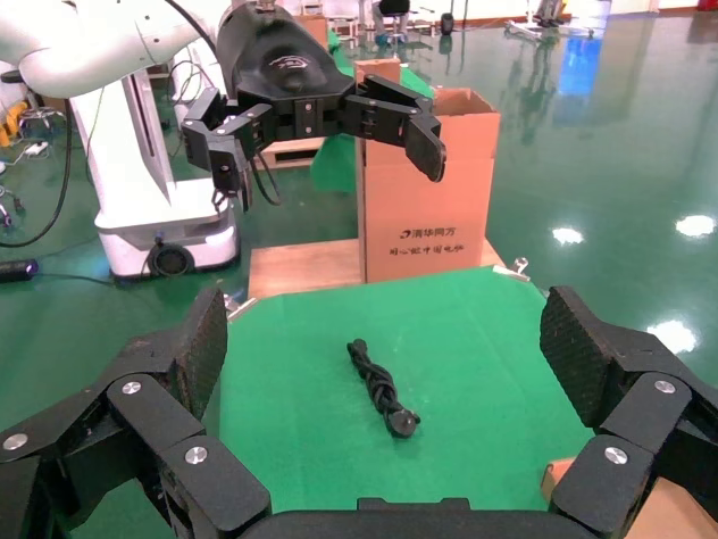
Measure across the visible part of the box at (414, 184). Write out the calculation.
Real size ≈ 41.1 cm
Endpoints: (358, 187), (491, 182)
Size in pixels = √((491 - 358)² + (187 - 182)²) = 133 px
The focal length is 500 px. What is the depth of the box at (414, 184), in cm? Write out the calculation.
Distance = focal length × real size / size in pixels = 500 × 41.1 / 133 = 154.5 cm
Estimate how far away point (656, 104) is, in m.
4.12
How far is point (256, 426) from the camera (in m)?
0.69
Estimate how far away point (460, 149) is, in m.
1.45
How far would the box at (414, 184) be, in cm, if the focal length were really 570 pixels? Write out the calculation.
Distance = focal length × real size / size in pixels = 570 × 41.1 / 133 = 176.1 cm
